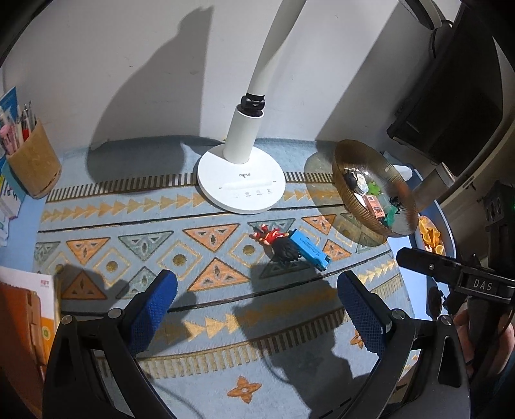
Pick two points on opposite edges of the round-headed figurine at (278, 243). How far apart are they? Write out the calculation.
Physical span ≈ 7.0 cm
Edges: (261, 226), (294, 260)
Span in the image = √((294 − 261)² + (260 − 226)²) = 47 px
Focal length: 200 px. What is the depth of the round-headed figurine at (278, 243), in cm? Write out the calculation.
Distance from the camera = focal length × physical span / span in the image = 200 × 7.0 / 47 = 29.8 cm
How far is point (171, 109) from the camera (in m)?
0.292
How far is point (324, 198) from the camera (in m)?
0.390
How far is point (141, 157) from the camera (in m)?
0.314
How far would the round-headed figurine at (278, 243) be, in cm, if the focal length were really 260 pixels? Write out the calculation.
Distance from the camera = focal length × physical span / span in the image = 260 × 7.0 / 47 = 38.7 cm
